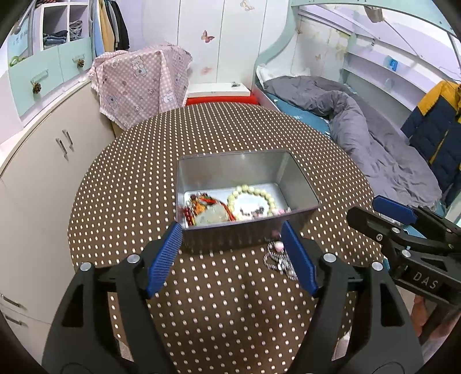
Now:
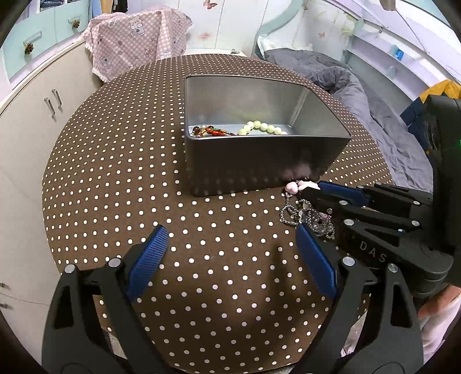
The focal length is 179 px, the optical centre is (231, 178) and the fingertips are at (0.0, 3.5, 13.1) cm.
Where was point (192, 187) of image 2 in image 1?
[189, 249]
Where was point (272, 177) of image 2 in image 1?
[255, 239]
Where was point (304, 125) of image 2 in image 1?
[287, 188]
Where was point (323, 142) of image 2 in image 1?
[297, 214]
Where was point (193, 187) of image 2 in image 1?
[190, 249]
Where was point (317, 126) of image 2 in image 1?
[297, 189]
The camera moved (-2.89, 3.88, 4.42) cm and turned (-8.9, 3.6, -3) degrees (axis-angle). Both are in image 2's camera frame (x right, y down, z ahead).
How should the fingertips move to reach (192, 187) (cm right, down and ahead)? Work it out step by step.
Match in image 1: (189, 249)
Lens distortion: too large to triangulate
Depth ≈ 14.0 cm
Right of the camera = (x - centre x) × depth / focal length = (192 - 231) × 14.0 / 179 = -3.1 cm
Down from the camera = (y - centre y) × depth / focal length = (187 - 178) × 14.0 / 179 = 0.7 cm
Offset = (right, down, depth) - fingertips = (-3.1, 0.7, 14.0) - (0.0, 3.5, 13.1) = (-3.1, -2.8, 0.9) cm
Between the fingers? no
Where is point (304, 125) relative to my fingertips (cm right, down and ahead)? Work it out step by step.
Match in image 1: (287, 188)
Lens distortion: too large to triangulate
Depth ≈ 19.9 cm
Right of the camera ≈ 9.0 cm
Down from the camera ≈ -6.5 cm
Offset = (right, down, depth) - fingertips = (9.0, -6.5, 19.9) - (0.0, 3.5, 13.1) = (9.0, -10.0, 6.8) cm
Between the fingers? no
